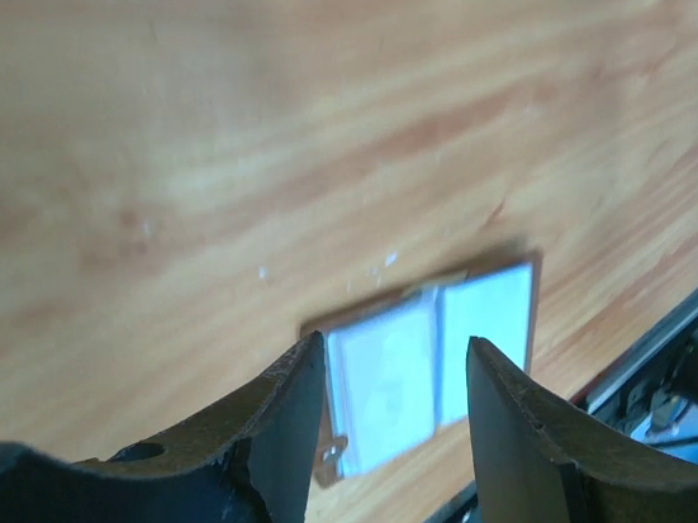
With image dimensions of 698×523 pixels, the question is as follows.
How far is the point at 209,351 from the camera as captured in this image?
0.23 meters

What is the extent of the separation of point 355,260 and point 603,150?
0.20 metres

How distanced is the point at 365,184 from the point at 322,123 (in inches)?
1.42

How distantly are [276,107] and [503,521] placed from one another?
17.1 cm

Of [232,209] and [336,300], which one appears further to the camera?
[336,300]

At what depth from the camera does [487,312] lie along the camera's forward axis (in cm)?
30.9

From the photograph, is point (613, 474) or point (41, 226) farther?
point (41, 226)

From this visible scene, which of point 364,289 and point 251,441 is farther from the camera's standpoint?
point 364,289

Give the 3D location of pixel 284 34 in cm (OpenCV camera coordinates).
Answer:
(-2.3, -8.4, 20.8)

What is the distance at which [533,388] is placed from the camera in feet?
0.33

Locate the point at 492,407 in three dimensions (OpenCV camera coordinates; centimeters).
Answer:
(2.8, 2.9, 10.5)

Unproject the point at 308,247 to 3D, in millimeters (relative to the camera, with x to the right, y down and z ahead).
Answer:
(-17, -6, 245)

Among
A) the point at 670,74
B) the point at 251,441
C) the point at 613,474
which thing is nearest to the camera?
the point at 613,474

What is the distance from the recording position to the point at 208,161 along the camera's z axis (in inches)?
8.19

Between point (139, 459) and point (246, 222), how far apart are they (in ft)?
0.52

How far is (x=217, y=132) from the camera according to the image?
0.678 feet

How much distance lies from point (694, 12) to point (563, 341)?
248mm

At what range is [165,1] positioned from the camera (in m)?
0.18

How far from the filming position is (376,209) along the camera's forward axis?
0.26m

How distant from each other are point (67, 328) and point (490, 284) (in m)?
0.21

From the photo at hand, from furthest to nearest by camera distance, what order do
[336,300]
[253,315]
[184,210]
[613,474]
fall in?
[336,300] → [253,315] → [184,210] → [613,474]

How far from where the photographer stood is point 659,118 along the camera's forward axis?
379 millimetres

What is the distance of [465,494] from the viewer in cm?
41.1
